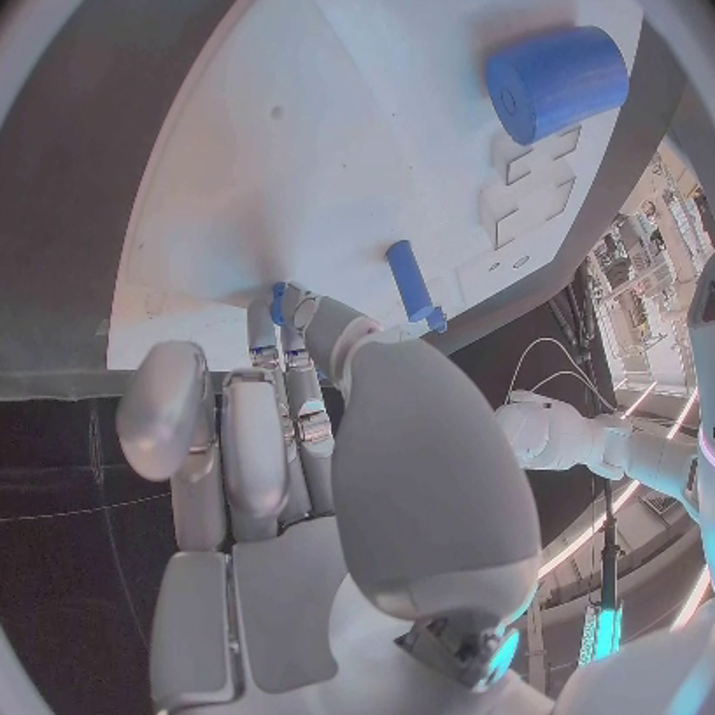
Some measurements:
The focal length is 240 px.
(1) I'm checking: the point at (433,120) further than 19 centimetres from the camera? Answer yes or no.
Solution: no
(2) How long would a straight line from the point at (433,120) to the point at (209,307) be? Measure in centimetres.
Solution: 15.4 centimetres
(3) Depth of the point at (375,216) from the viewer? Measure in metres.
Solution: 0.129 metres
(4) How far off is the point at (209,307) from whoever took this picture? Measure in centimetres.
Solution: 13.8 centimetres
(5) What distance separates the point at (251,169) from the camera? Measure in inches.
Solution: 3.1 inches
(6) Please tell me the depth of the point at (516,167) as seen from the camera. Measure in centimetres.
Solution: 10.2 centimetres
